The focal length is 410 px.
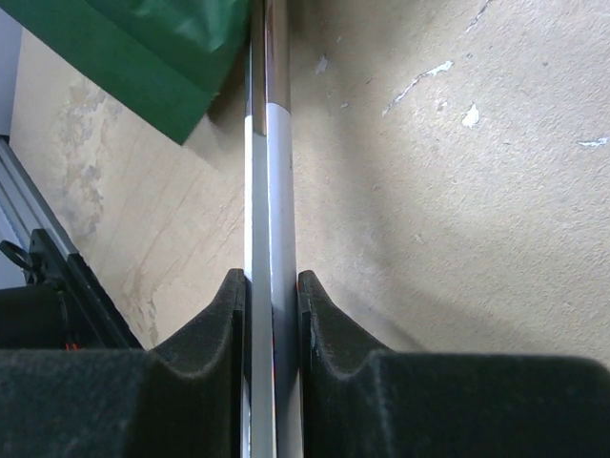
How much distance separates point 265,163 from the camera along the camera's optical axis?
13.8 centimetres

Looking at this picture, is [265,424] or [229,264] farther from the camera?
[229,264]

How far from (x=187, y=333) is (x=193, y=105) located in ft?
0.420

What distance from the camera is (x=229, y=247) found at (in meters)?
0.228

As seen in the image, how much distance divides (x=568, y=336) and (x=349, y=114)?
0.113m

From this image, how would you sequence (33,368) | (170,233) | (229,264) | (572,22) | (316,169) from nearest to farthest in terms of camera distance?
1. (33,368)
2. (572,22)
3. (316,169)
4. (229,264)
5. (170,233)

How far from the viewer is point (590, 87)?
0.410 ft

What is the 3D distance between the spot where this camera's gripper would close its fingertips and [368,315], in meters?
0.049

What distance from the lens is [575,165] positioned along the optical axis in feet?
0.419

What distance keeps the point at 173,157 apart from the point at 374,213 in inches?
5.75

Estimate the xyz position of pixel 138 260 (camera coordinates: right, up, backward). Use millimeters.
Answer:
(-121, -22, -291)

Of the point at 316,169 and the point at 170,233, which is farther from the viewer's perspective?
the point at 170,233

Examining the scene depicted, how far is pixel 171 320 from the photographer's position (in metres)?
0.268

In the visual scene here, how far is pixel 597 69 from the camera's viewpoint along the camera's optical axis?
4.87 inches

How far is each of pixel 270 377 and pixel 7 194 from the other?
0.513 m

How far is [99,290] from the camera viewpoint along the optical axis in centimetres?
33.6

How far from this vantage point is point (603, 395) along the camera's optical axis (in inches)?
1.35

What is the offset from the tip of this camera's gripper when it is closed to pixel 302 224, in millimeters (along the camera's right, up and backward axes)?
(10, 20, -45)

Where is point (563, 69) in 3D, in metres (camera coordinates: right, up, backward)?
(0.078, 0.048, -0.129)

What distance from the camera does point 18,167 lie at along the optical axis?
45.4 cm

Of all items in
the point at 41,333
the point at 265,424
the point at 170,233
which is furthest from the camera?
the point at 41,333

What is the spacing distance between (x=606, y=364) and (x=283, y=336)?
0.314 feet

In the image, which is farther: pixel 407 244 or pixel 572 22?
pixel 407 244

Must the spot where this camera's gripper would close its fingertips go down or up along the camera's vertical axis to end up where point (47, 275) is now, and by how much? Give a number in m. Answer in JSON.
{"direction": "down", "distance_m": 0.026}

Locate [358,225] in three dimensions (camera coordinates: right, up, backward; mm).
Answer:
(22, 1, -175)

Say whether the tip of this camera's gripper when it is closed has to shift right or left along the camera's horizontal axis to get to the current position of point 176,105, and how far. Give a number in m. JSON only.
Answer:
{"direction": "left", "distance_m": 0.048}

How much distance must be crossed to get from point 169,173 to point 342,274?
0.466ft
